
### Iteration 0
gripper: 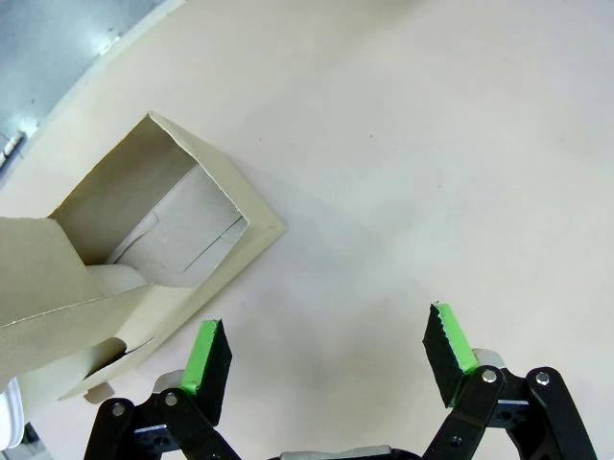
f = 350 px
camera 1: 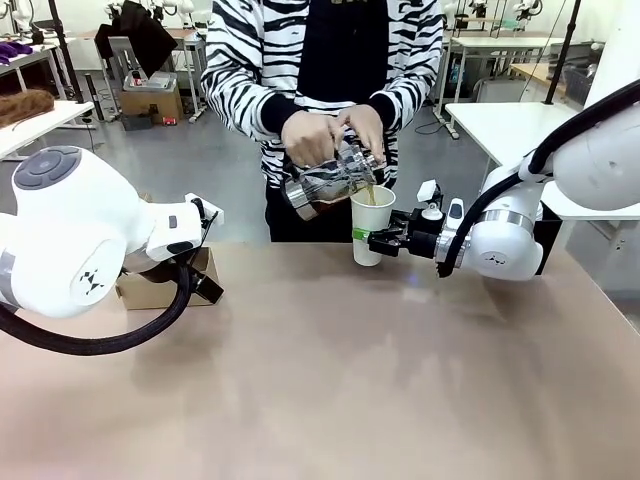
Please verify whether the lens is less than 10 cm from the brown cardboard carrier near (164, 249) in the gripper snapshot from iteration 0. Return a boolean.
false

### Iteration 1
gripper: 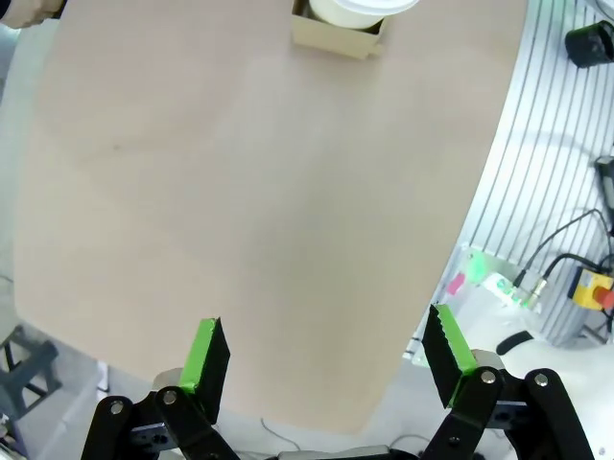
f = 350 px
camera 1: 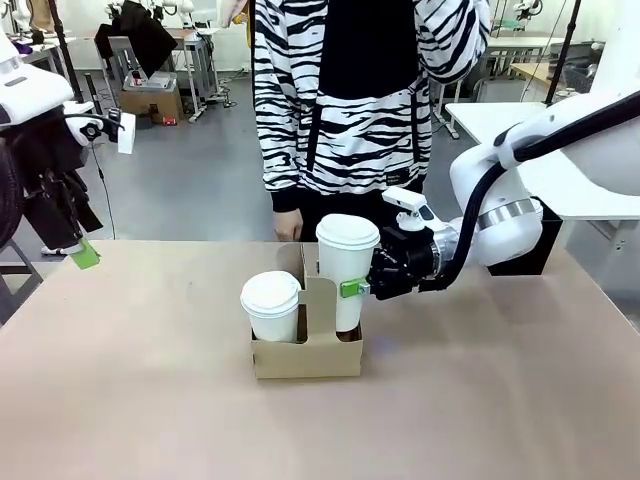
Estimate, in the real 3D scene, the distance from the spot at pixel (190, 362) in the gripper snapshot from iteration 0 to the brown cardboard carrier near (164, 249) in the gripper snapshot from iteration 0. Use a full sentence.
The distance of the spot at pixel (190, 362) in the gripper snapshot from iteration 0 from the brown cardboard carrier near (164, 249) in the gripper snapshot from iteration 0 is about 16.9 cm.

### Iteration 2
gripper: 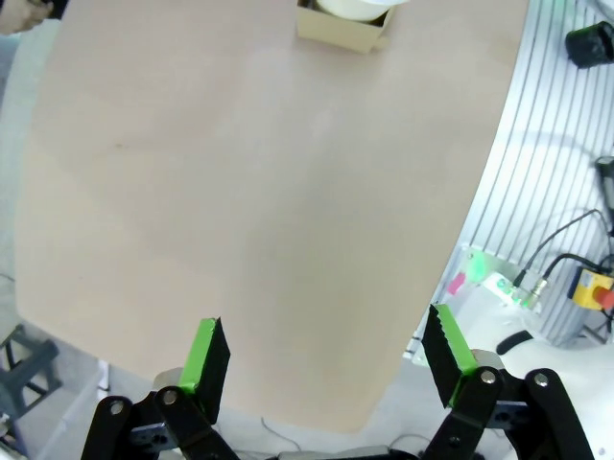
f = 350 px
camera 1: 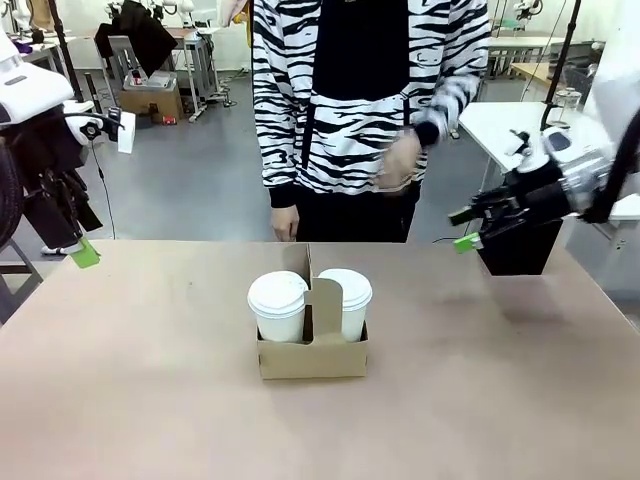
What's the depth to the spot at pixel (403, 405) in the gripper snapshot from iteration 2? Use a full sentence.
The z-distance from the camera to the spot at pixel (403, 405) in the gripper snapshot from iteration 2 is 153.3 cm.
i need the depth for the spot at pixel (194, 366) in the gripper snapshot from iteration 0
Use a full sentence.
The distance between the lens and the spot at pixel (194, 366) in the gripper snapshot from iteration 0 is 10.3 cm.
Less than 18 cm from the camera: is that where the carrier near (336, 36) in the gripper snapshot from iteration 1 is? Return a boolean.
false
